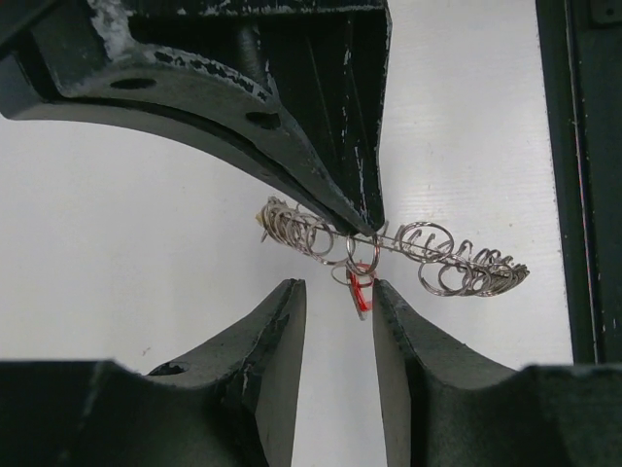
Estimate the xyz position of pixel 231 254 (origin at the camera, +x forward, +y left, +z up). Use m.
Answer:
(0.434, 0.079, -0.021)

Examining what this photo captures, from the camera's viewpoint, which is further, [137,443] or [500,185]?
[500,185]

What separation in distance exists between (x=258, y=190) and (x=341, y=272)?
4.68 inches

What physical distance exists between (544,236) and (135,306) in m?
0.411

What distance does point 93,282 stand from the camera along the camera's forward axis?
47.2cm

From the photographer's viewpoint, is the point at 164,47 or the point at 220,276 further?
the point at 220,276

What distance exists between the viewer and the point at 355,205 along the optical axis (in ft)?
0.509

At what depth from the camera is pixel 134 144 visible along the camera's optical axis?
47.1 cm

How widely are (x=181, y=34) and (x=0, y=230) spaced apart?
53.3 centimetres

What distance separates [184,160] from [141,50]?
394 mm

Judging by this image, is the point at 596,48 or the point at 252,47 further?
the point at 596,48

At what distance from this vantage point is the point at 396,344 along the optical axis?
3.51 inches

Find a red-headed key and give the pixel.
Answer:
[358, 293]

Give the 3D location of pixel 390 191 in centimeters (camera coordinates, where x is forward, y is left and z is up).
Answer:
(39.8, -7.6, 4.0)

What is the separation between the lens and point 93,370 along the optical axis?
0.114ft

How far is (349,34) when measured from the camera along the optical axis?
5.18 inches

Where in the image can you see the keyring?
(409,253)

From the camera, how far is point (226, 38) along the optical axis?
0.095m

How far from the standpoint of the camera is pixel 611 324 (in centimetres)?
34.4
